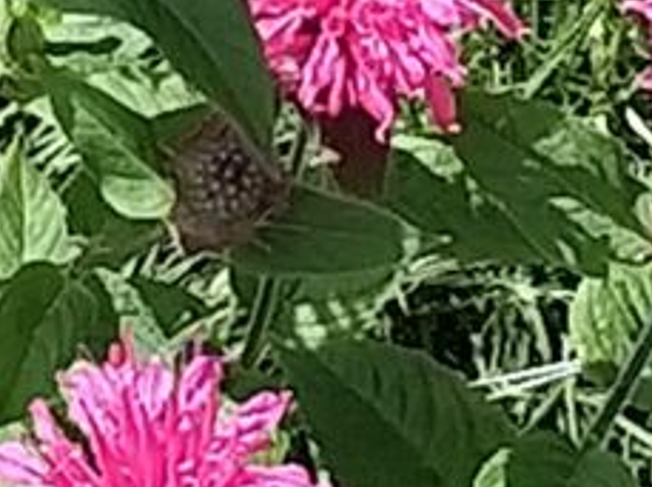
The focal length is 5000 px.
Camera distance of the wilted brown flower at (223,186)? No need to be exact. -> Close to 757mm.
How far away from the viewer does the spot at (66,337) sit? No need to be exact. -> The camera is 779mm from the spot at (66,337).
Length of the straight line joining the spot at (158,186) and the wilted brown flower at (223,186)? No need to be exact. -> Estimated: 21mm.
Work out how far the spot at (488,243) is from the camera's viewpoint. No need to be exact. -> It's 784mm away.
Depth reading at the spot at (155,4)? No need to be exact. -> It's about 703mm away.
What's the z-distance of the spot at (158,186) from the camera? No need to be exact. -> That's 776mm.
